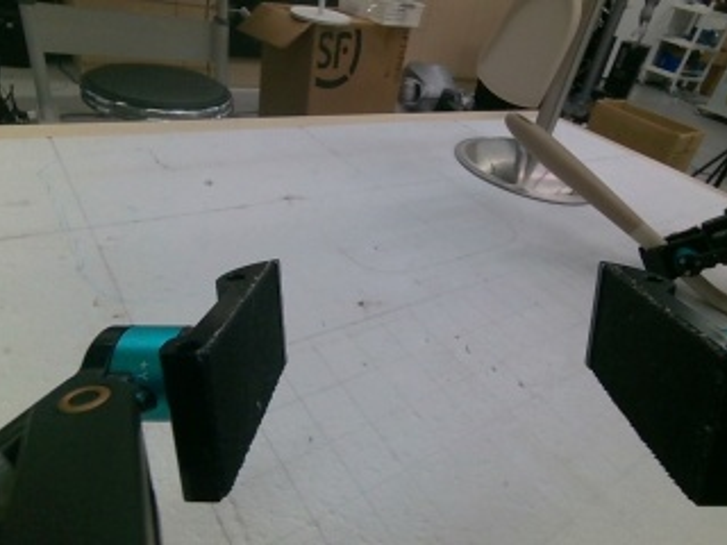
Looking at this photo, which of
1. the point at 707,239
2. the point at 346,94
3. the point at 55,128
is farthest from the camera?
the point at 346,94

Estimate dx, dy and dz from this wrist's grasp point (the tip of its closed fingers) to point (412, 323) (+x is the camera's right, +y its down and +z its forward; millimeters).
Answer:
(10, 19, 144)

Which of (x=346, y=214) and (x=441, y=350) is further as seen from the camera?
(x=346, y=214)

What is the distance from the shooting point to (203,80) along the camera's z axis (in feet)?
4.07

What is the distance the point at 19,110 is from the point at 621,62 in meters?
3.79

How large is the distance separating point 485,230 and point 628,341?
0.904 feet

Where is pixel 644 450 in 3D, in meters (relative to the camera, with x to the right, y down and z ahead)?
(0.125, 0.079, 0.211)

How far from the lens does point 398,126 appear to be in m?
0.52

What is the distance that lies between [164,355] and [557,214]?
0.39 meters

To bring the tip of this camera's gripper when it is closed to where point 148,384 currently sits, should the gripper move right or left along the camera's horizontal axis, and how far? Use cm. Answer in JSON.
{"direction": "left", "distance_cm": 4.8}

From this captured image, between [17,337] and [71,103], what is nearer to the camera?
[17,337]

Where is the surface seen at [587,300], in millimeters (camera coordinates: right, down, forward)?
(141, 18, 302)

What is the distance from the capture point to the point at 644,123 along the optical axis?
1932mm

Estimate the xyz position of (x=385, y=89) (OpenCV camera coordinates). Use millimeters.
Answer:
(91, -746, 2008)

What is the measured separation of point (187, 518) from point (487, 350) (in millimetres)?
154

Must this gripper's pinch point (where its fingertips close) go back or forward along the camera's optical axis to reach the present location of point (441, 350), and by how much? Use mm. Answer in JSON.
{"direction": "forward", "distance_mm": 130}

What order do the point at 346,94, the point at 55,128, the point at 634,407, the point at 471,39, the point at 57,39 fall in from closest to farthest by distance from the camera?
1. the point at 634,407
2. the point at 55,128
3. the point at 57,39
4. the point at 346,94
5. the point at 471,39

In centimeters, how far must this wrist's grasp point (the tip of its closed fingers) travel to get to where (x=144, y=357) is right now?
6.1

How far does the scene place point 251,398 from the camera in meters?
0.09

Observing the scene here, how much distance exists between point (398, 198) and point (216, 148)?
0.488 ft

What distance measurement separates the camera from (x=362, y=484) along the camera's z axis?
178 mm

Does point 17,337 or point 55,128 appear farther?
point 55,128

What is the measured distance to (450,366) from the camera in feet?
0.77

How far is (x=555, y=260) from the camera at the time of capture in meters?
0.34

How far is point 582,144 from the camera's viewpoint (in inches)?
23.32

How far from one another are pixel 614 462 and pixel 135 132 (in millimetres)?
392

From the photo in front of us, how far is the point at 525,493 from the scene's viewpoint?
184 mm
